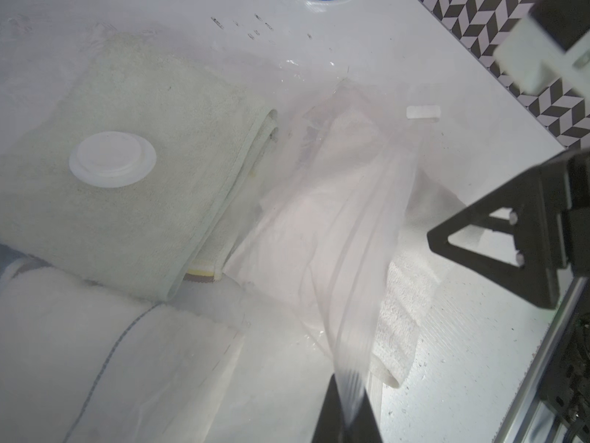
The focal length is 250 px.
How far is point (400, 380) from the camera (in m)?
0.228
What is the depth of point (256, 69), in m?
0.307
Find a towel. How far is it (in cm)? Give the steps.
Pixel: (126, 236)
Endpoints: (70, 271), (171, 55)
Apparent size = sqrt((171 - 70)^2 + (271 - 55)^2) = 238 px
Physical size ≈ 22.0 cm
Distance = focal length * physical size / apparent size = 250 * 22.0 / 238 = 23.1 cm
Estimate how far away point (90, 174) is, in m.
0.219
